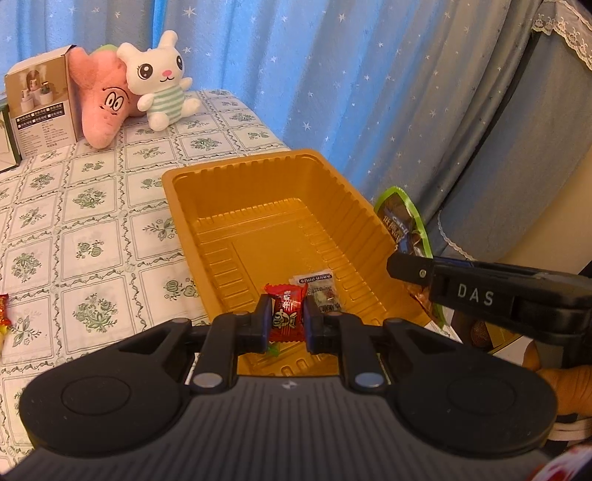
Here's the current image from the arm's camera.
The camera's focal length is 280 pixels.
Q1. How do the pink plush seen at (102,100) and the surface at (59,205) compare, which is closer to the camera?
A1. surface at (59,205)

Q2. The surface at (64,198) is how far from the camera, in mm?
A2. 306

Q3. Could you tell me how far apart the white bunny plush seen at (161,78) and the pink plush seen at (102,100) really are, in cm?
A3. 12.2

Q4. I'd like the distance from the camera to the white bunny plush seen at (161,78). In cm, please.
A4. 39.9

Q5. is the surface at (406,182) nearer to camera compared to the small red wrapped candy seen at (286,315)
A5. no

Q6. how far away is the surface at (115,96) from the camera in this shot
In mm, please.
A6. 396

